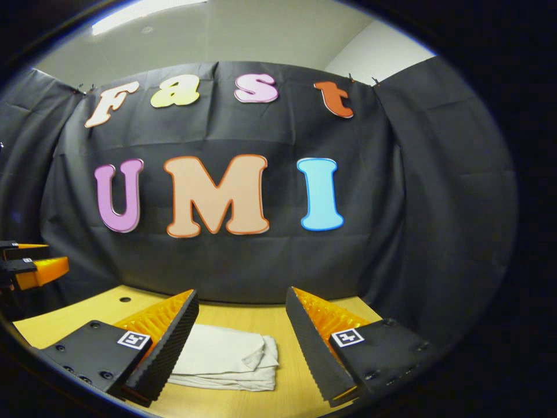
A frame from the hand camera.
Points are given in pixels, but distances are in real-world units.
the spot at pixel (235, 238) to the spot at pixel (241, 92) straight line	725mm
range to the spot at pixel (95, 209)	537mm
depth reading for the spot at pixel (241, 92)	676mm
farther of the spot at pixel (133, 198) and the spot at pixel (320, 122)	the spot at pixel (320, 122)
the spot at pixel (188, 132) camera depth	628mm
